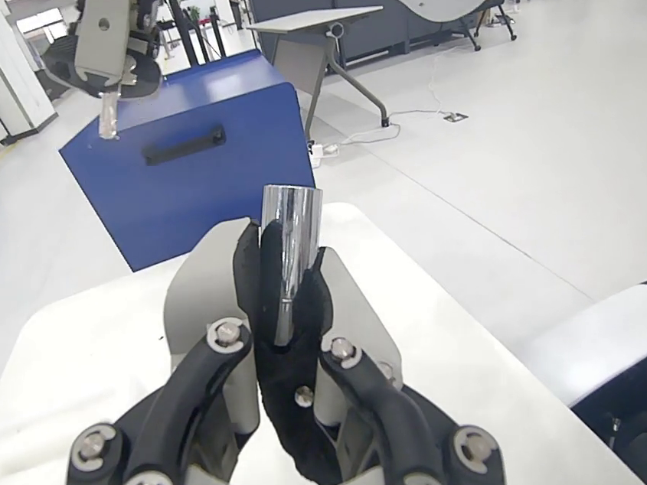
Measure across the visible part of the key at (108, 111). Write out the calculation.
True span ~ 2.4 cm
Endpoints: (107, 139), (109, 93)
Span in pixels = sqrt((109 - 107)**2 + (139 - 93)**2) = 46 px
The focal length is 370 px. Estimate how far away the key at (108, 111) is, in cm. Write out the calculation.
Depth = focal length * true span / span in pixels = 370 * 2.4 / 46 = 19.3 cm
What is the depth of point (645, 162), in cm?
158.2
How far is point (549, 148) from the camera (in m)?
1.853
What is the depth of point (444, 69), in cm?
332.2
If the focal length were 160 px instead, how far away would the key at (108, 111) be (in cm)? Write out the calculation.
Depth = focal length * true span / span in pixels = 160 * 2.4 / 46 = 8.3 cm
